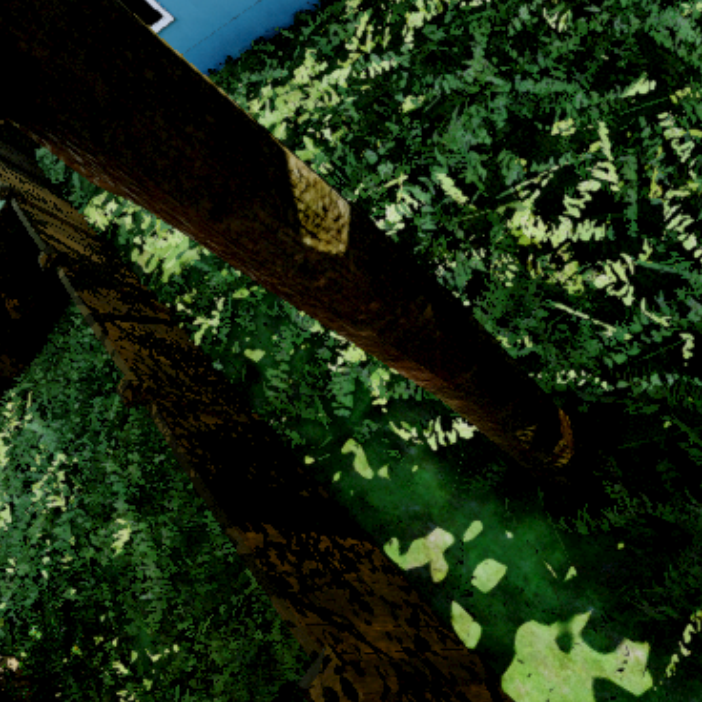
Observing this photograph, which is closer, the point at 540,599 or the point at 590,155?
the point at 540,599

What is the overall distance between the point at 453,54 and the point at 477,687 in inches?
302

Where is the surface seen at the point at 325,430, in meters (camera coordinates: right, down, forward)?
(-0.37, 0.93, 7.80)

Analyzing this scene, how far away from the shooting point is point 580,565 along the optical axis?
20.0ft

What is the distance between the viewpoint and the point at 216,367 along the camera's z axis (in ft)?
29.9

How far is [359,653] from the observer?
15.5 feet

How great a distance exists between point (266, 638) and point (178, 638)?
5.31ft

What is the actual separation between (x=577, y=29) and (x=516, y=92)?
96 cm

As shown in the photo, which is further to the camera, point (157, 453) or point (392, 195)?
point (157, 453)

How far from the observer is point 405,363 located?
2942mm

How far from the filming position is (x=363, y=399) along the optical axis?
767 centimetres

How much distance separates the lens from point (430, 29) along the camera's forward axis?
8799mm

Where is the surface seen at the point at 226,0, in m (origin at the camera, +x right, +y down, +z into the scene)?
(-2.30, -6.51, 10.36)

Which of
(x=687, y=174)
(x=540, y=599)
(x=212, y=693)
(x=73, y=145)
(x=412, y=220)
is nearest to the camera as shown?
(x=73, y=145)

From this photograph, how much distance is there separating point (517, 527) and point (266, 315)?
172 inches

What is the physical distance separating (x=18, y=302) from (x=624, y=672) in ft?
35.6

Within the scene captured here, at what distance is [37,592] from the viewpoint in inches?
377

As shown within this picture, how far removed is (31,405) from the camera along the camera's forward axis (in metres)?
11.7

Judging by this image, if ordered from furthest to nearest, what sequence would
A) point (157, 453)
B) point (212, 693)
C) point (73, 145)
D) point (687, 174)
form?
point (157, 453), point (212, 693), point (687, 174), point (73, 145)

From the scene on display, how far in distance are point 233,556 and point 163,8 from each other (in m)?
9.49

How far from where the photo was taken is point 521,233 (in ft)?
24.4

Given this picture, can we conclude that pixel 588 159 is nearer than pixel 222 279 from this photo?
Yes

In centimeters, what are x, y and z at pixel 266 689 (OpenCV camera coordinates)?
(-99, 362, 713)
